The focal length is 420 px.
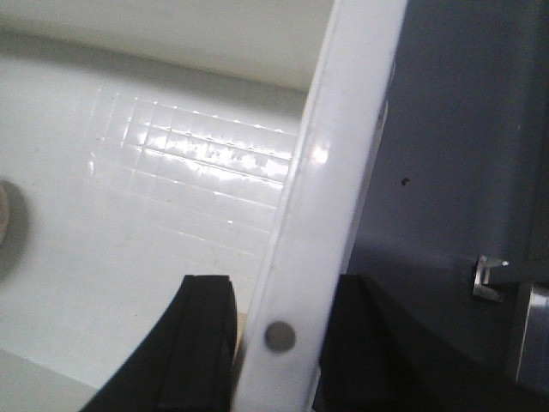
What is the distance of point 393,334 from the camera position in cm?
8.3

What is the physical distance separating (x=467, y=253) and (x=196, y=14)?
3.511ft

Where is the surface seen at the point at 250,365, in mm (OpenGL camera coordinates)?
(-5, -32, -81)

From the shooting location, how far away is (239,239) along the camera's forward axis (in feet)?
1.05

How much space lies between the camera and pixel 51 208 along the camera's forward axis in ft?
1.18

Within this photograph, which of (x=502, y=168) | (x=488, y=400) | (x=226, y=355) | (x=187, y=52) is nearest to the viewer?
(x=488, y=400)

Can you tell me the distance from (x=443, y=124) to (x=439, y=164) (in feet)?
0.37

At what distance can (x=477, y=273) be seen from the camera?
108.4cm

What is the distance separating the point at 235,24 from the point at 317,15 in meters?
0.06

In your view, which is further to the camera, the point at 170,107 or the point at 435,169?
the point at 435,169

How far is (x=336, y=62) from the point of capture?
96mm

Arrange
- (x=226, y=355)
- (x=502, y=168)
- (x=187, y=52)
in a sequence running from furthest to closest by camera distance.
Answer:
(x=502, y=168) > (x=187, y=52) > (x=226, y=355)

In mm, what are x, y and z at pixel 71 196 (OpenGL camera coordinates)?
(-168, -3, -355)

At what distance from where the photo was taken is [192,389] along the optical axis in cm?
7.0

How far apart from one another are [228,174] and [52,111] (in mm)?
169

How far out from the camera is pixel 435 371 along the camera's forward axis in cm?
7.1

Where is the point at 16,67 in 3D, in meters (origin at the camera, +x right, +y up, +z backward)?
(-0.228, 0.112, -0.380)

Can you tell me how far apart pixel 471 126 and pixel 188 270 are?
1084mm

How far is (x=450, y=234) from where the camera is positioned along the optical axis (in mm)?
1136

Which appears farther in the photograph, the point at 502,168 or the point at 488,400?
the point at 502,168

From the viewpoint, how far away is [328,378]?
0.09 metres

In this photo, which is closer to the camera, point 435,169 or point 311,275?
point 311,275

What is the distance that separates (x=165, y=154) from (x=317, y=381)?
0.28 meters
